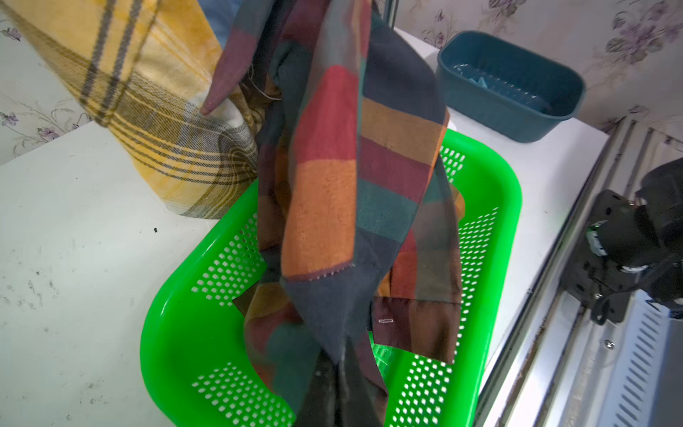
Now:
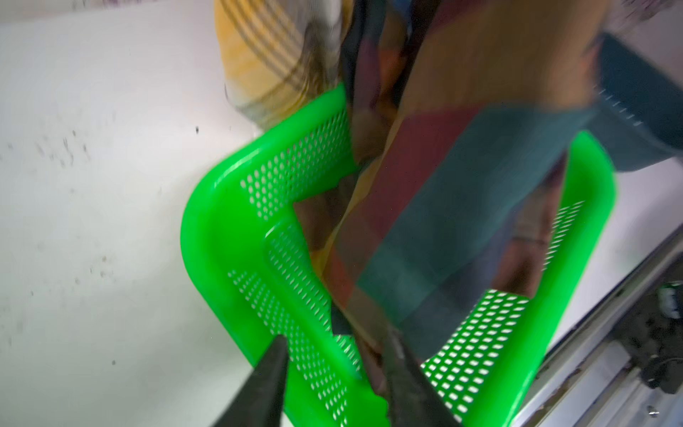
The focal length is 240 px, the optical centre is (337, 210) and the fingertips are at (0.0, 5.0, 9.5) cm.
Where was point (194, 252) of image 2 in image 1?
[155, 376]
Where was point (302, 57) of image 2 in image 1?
[223, 163]
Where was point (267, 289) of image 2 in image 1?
[244, 372]
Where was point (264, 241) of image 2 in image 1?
[233, 325]
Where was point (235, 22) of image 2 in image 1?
[152, 167]
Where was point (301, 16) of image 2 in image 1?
[209, 139]
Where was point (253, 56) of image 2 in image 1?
[178, 180]
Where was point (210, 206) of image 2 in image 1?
[163, 325]
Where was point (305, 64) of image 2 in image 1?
[228, 166]
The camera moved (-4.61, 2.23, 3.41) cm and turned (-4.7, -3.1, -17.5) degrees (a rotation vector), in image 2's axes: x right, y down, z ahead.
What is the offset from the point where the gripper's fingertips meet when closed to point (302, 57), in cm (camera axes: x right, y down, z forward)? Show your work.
Same point in image 1: (223, 163)
Lens distortion: small, but non-square pixels can throw off triangulation
Depth by eye ≈ 17.1 cm
Right of the camera ≈ -2.5 cm
Down from the camera ≈ -10.3 cm
Offset = (right, down, depth) − fingertips = (-2.5, -10.3, 17.1) − (0.0, 5.0, 9.5) = (-2.5, -15.3, 7.6) cm
Is that point where the fingertips would close? no
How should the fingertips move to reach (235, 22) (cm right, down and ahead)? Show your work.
Same point in image 1: (152, 167)
Lens distortion: small, but non-square pixels can throw off triangulation
Depth by eye ≈ 14.2 cm
Right of the camera ≈ -6.1 cm
Down from the camera ≈ -10.4 cm
Offset = (right, down, depth) − fingertips = (-6.1, -10.4, 14.2) − (0.0, 5.0, 9.5) = (-6.1, -15.4, 4.7) cm
Is that point where the fingertips would close? no
